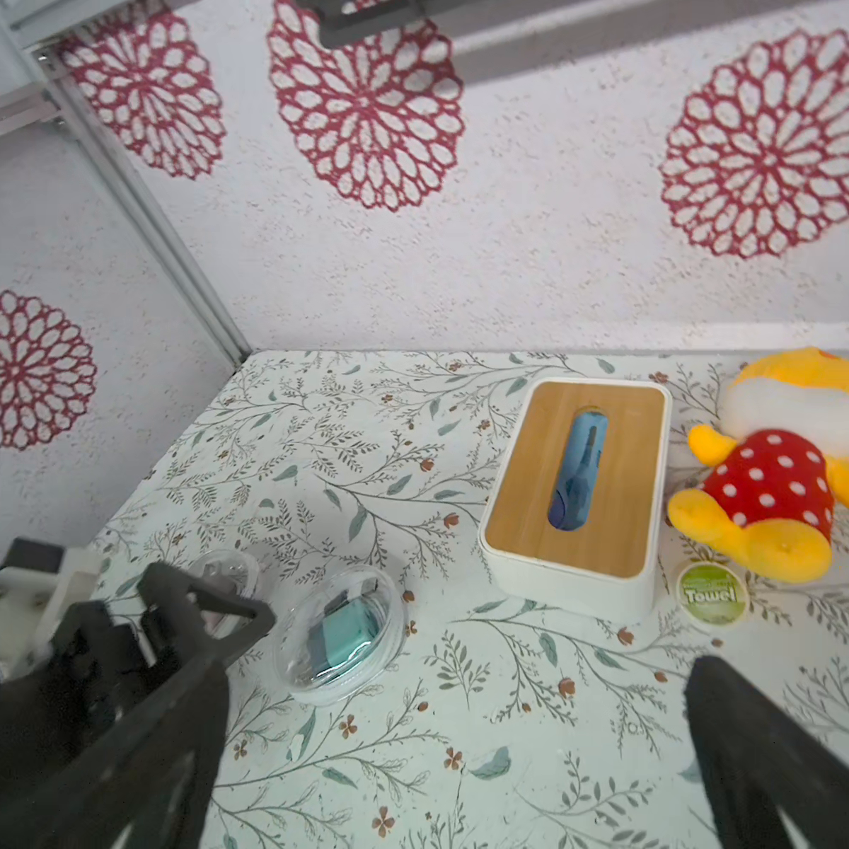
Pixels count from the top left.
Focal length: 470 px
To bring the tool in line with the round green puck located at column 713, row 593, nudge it right.
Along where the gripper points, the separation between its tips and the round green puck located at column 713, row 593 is 18.6 cm.
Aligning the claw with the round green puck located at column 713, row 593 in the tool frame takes 17.7 cm to the right and 16.6 cm down.
